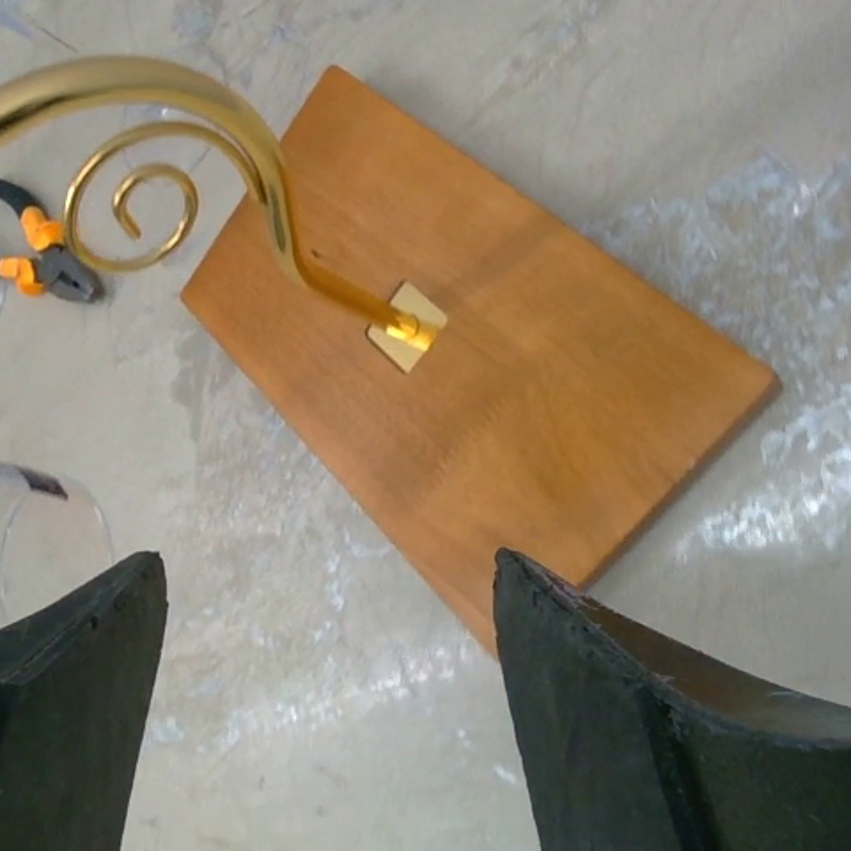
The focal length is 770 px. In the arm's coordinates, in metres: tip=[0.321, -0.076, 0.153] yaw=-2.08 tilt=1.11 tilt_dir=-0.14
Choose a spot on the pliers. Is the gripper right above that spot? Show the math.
Pliers: at (57, 275)
Going straight down, the gripper lands at: (568, 573)
Error right in the picture ~ -0.265 m
Error up in the picture ~ 0.159 m
Picture right, in the arm's axes = (cos(yaw), sin(yaw)) = (cos(-2.08), sin(-2.08)) = (-0.487, -0.873)
Picture up, in the arm's axes = (-sin(yaw), cos(yaw)) = (0.873, -0.487)
Move = error right * picture right + error up * picture up = -0.265 * (-0.487, -0.873) + 0.159 * (0.873, -0.487) = (0.268, 0.154) m
New position = tip + move = (0.321, -0.076) + (0.268, 0.154) = (0.589, 0.078) m
Distance to move = sqrt(0.268**2 + 0.154**2) = 0.309 m
Lined up (within 0.02 m)? 0.309 >= 0.02, so no
